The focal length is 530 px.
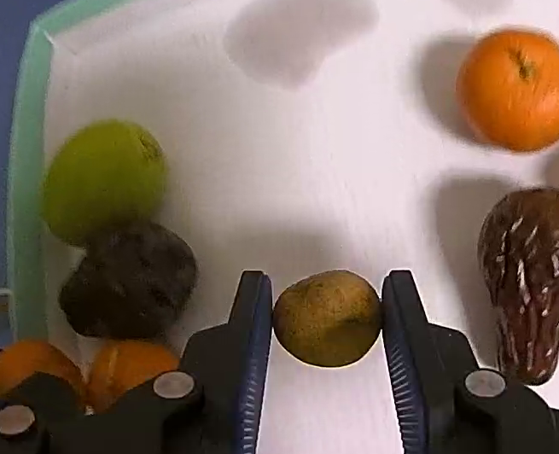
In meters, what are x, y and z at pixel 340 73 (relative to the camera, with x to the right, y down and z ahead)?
(0.021, -0.054, 0.180)

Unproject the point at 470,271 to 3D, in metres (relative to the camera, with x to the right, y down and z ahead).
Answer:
(0.058, 0.015, 0.153)

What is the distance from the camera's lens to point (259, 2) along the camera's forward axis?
0.648 ft

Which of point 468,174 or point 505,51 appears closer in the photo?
point 505,51

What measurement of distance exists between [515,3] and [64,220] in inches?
7.09

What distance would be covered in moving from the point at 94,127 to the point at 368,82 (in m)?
0.097

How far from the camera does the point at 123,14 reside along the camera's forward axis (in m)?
0.206

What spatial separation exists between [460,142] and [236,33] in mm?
98

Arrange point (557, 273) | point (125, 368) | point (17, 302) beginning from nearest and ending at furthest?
point (557, 273), point (125, 368), point (17, 302)

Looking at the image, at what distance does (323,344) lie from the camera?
118mm

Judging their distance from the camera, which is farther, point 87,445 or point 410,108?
point 410,108

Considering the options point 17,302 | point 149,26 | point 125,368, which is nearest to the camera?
point 125,368

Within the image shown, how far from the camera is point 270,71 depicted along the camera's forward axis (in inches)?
7.47

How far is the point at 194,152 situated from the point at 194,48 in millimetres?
46

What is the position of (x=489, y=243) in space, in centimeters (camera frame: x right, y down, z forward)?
(5.5, 0.5, 13.1)

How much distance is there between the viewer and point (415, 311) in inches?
4.08

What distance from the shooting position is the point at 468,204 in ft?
0.517

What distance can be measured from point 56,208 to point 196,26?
0.095 m

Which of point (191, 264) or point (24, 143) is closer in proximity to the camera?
point (191, 264)

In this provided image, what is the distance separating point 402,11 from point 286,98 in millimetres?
54

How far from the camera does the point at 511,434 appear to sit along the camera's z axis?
0.069m

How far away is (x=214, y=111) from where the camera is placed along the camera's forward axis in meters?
0.194

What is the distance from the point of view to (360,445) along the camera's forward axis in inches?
6.06
